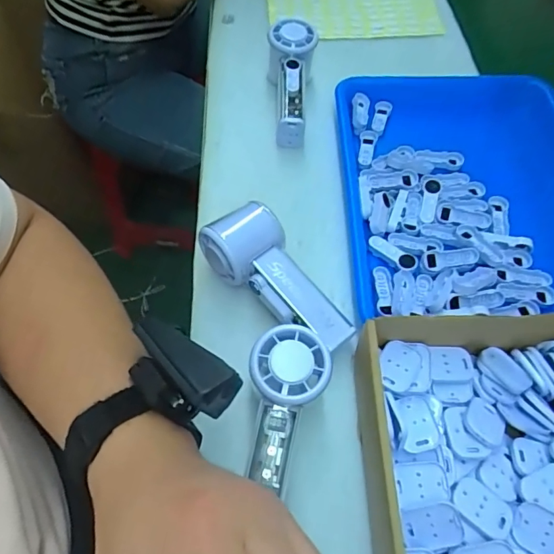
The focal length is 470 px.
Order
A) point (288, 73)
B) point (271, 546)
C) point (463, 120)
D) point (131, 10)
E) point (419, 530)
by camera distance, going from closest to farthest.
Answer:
point (271, 546)
point (419, 530)
point (288, 73)
point (463, 120)
point (131, 10)

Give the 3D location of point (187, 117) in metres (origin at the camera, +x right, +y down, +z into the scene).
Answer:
(-0.158, -0.280, 0.824)

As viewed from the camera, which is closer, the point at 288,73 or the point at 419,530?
the point at 419,530

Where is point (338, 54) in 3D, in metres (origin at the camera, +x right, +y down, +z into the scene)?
(0.088, -0.319, 0.669)

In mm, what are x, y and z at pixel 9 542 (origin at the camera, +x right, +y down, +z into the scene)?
(-146, 145, 255)

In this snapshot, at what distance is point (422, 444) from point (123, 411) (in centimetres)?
20.8

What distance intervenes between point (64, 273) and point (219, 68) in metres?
0.386

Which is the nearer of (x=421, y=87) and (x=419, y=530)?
(x=419, y=530)

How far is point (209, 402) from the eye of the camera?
25.7 cm

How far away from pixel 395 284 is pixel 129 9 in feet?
2.131

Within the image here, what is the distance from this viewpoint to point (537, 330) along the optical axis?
35.7 cm

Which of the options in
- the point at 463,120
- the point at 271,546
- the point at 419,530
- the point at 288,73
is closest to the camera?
the point at 271,546

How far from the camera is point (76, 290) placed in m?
0.335

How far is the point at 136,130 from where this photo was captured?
2.768ft

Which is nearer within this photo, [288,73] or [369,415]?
[369,415]

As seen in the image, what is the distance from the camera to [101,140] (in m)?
0.901

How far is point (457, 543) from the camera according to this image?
11.94 inches

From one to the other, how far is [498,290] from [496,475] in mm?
156

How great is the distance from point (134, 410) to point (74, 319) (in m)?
0.095

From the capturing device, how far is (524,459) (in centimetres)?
33.8

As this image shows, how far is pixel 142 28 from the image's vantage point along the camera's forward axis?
0.795 metres

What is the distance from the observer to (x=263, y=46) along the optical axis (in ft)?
1.793

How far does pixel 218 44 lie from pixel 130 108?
27.7 centimetres
